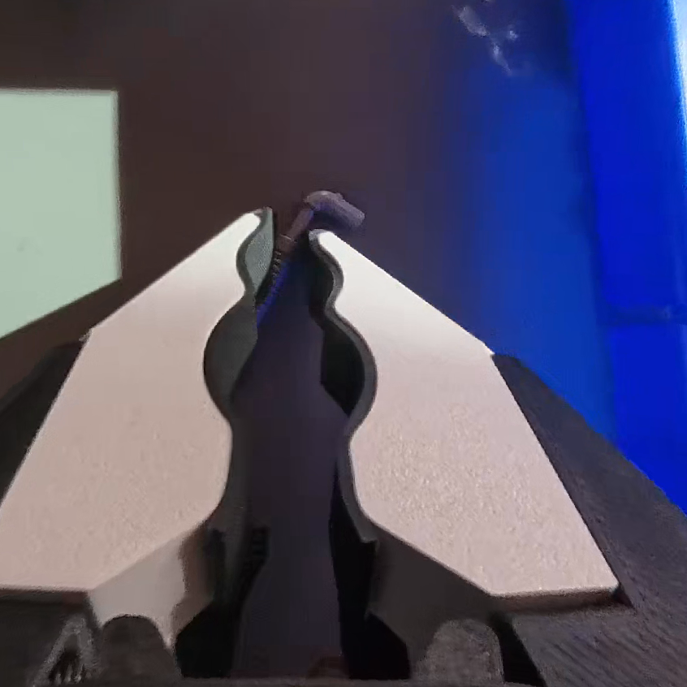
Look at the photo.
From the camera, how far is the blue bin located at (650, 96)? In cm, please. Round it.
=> 12cm.
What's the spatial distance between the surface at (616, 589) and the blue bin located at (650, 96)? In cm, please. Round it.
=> 9cm.
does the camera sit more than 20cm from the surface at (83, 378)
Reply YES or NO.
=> NO.
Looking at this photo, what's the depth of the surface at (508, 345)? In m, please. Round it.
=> 0.17m.
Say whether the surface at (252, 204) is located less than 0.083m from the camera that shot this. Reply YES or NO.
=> NO.
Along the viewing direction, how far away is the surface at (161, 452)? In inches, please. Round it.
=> 3in.
